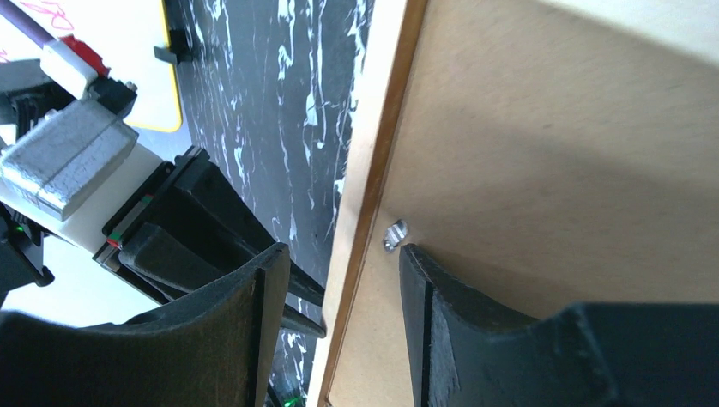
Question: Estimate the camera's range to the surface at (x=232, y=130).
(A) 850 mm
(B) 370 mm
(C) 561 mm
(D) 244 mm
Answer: (B) 370 mm

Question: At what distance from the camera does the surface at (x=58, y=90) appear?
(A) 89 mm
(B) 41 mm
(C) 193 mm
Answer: (C) 193 mm

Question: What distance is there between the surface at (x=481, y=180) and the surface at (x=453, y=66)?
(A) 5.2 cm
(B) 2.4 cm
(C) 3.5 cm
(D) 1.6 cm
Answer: (C) 3.5 cm

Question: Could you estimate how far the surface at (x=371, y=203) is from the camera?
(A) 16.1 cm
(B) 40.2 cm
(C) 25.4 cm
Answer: (A) 16.1 cm

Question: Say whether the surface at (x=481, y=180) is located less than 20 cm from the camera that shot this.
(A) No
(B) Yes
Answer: (B) Yes

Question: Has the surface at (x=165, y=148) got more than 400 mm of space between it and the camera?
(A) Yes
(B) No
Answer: (A) Yes

